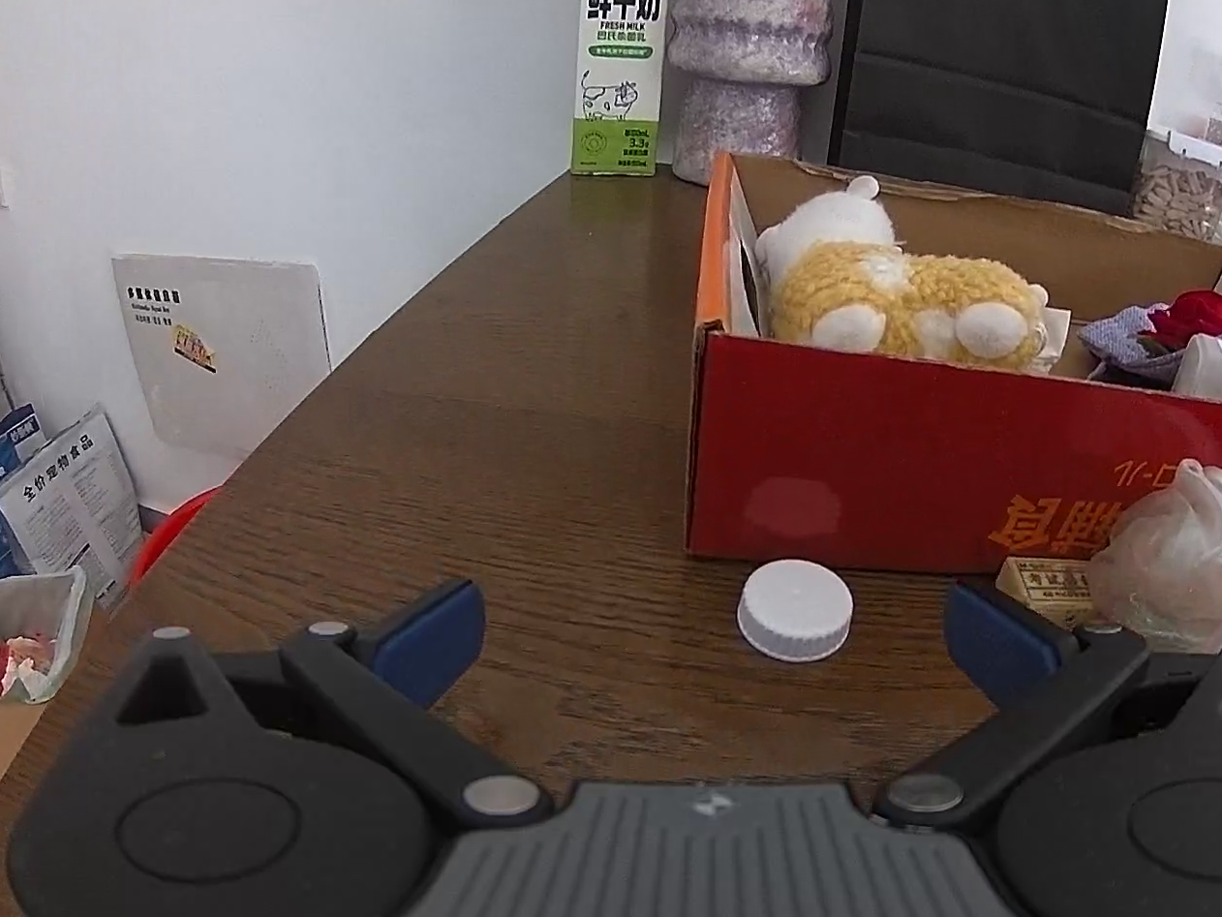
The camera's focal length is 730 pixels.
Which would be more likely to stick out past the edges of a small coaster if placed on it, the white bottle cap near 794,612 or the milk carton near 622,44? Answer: the milk carton
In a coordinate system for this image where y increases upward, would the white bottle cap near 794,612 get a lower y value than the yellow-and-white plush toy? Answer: yes
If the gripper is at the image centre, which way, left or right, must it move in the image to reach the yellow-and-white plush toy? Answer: right
